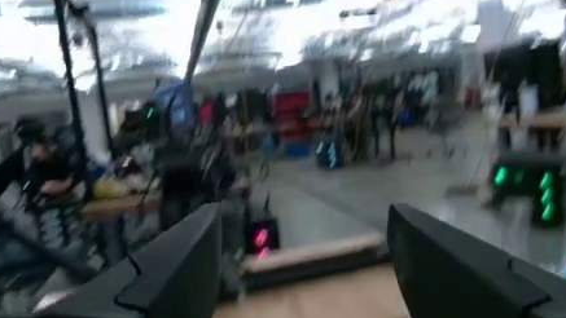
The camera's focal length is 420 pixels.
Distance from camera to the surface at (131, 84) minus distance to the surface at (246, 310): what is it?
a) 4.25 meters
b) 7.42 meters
a
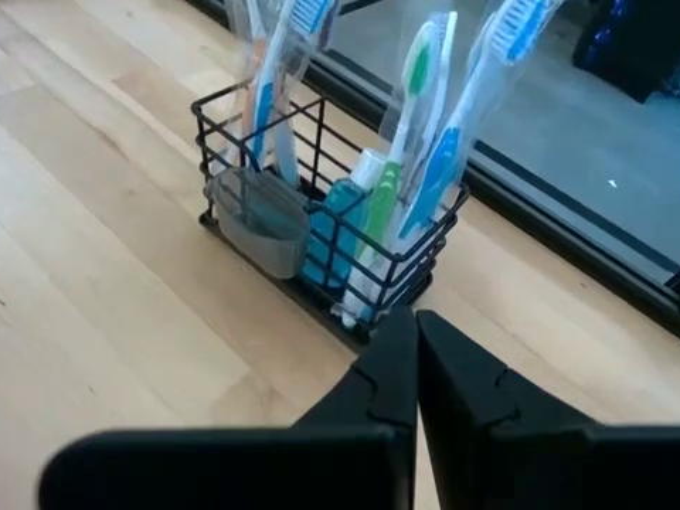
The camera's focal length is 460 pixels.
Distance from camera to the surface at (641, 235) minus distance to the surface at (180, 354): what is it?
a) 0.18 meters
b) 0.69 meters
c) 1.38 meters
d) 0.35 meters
c
